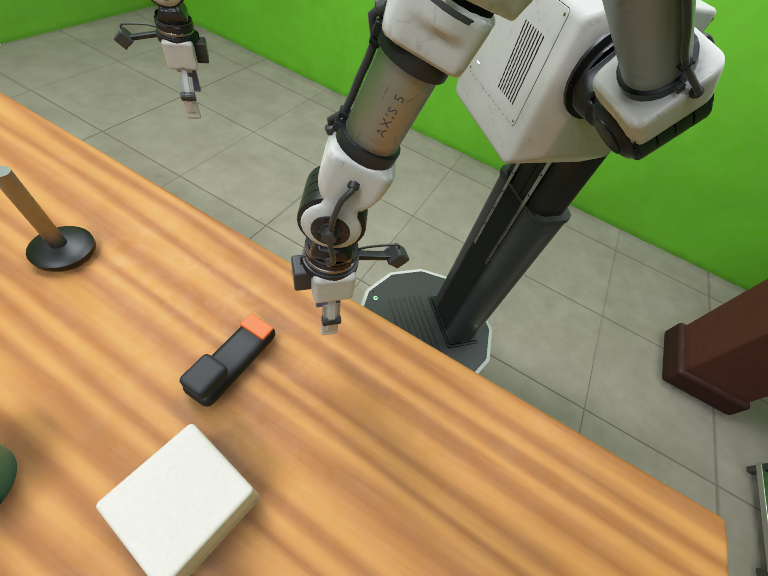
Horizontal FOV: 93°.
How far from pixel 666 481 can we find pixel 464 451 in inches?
59.33

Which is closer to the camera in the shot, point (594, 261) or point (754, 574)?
point (754, 574)

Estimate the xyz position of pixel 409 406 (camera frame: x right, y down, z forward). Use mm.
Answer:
(43, 200, 612)

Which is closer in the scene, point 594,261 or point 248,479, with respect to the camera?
point 248,479

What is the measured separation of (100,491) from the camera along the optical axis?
1.557ft

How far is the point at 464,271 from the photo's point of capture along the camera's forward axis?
122.9 centimetres

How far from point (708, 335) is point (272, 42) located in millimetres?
3402

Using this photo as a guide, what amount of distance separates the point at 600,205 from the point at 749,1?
3.641 feet

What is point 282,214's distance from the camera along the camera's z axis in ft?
6.565

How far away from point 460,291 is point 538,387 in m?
0.738

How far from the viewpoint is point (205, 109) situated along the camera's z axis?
2.424 m

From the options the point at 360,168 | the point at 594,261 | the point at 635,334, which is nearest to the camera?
the point at 360,168

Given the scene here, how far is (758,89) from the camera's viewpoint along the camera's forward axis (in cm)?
170.8

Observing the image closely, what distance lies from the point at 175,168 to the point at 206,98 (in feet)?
2.515

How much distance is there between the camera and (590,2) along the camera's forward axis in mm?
472

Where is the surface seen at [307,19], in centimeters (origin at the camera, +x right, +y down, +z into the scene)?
(-54.2, -190.4, 256.3)

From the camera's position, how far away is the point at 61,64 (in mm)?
2432

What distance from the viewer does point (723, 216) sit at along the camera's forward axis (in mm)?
2118

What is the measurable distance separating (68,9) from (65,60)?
549mm

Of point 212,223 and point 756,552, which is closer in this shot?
point 212,223

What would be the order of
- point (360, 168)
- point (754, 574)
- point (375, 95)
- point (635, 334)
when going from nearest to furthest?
point (375, 95)
point (360, 168)
point (754, 574)
point (635, 334)

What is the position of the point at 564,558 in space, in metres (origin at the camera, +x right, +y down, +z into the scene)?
(0.261, 0.392, 0.523)

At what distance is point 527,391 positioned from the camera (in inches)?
64.61
